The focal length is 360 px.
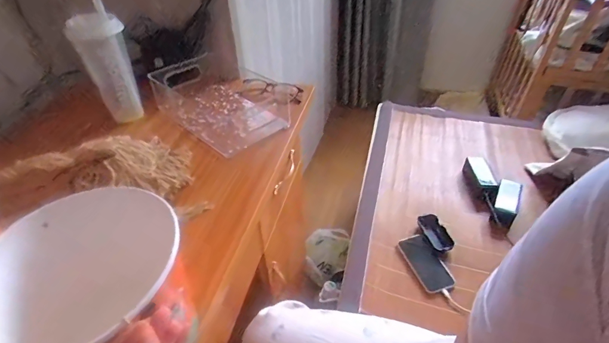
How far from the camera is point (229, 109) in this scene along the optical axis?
704 mm

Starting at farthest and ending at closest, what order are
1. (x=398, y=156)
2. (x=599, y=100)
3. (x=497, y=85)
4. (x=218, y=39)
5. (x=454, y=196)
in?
1. (x=497, y=85)
2. (x=599, y=100)
3. (x=398, y=156)
4. (x=454, y=196)
5. (x=218, y=39)

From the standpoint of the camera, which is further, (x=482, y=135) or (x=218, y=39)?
(x=482, y=135)

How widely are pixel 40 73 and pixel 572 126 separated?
1.494 metres

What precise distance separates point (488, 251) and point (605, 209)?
68.9 cm

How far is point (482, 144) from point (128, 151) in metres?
1.017

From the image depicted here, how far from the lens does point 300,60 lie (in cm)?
131.4

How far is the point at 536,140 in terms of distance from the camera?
1.083 metres

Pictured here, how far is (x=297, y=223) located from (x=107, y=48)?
0.711m

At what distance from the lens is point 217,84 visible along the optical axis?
2.545ft

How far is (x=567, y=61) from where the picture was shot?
1.157 meters

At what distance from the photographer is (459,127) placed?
1168 mm

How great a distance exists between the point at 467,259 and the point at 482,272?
0.042 metres

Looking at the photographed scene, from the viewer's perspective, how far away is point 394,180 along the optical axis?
1001 millimetres

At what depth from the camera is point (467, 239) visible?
2.916ft

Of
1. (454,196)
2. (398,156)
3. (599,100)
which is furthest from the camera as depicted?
(599,100)

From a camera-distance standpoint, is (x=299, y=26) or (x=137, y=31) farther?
(x=299, y=26)

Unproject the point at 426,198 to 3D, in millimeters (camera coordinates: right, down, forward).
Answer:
(333, 74, 970)

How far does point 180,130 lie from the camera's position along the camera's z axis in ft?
2.086

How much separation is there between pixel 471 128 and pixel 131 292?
108.4 cm

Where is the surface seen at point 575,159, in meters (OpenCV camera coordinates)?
(0.658, -0.030, 0.861)

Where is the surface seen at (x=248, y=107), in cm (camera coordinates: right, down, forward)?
(-11.1, -12.6, 70.5)

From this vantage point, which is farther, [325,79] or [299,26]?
[325,79]
